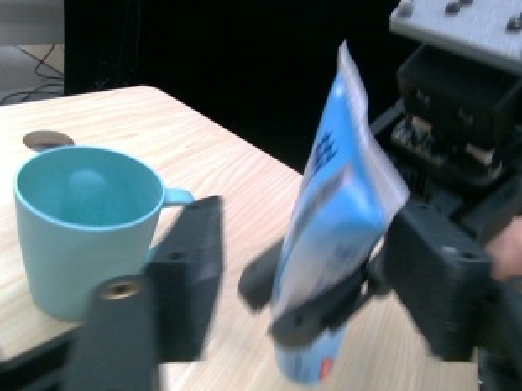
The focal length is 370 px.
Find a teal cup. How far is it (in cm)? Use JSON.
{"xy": [91, 197], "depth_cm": 28.0}
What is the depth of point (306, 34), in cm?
99.7
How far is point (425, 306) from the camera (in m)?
0.077
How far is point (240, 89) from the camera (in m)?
1.161
